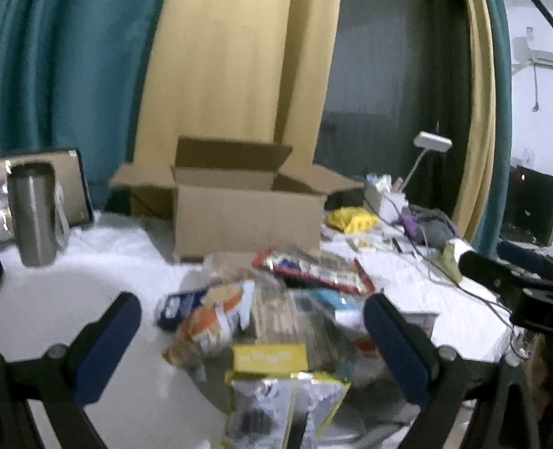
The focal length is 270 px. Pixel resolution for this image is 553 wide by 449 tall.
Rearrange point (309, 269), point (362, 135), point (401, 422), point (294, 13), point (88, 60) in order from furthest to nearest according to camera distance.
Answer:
point (362, 135) > point (294, 13) > point (88, 60) > point (309, 269) > point (401, 422)

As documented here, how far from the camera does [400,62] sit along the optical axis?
856mm

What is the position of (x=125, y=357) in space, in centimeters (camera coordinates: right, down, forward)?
(-14.9, 13.6, 21.3)

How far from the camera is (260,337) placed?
23.4 centimetres

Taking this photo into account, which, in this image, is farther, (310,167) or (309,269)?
(310,167)

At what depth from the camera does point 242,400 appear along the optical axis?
5.64 inches

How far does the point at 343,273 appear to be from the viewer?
13.15 inches

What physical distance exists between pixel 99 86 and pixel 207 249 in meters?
0.430

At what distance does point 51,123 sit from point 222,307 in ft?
1.759

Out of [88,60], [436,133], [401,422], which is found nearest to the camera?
[401,422]

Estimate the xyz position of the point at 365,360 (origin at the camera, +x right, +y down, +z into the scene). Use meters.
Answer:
(0.073, 0.108, 0.185)

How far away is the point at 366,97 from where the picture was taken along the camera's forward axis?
0.872m

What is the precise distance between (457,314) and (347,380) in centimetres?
35.4

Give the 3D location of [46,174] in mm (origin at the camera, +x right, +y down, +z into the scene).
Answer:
(-324, -71, 270)

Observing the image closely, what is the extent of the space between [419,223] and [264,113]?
20.05 inches

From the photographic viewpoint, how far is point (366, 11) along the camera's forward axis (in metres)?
0.714

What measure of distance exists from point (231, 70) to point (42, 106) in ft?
1.436

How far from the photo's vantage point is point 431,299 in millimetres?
418

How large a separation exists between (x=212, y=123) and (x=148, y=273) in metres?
0.368

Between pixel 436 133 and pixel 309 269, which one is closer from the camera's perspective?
pixel 309 269

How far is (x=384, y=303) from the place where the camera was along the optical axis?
0.097 meters

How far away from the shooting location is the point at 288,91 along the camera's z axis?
603mm
